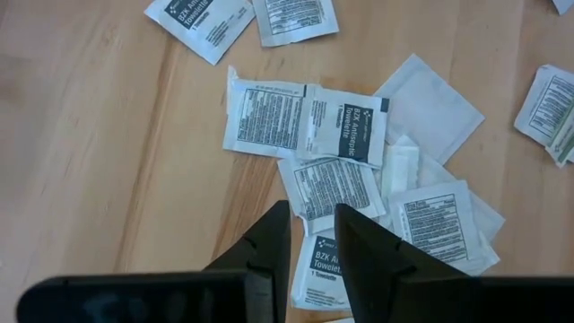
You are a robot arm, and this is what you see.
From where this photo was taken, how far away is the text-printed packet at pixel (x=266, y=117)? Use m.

Somewhere near 0.185 m.

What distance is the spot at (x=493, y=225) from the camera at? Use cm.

Around 18.8 cm.

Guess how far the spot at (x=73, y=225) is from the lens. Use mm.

About 175 mm.

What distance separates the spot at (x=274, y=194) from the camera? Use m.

0.183 m or so.

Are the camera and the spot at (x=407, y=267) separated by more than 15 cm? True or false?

false

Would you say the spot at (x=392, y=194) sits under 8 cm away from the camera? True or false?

false

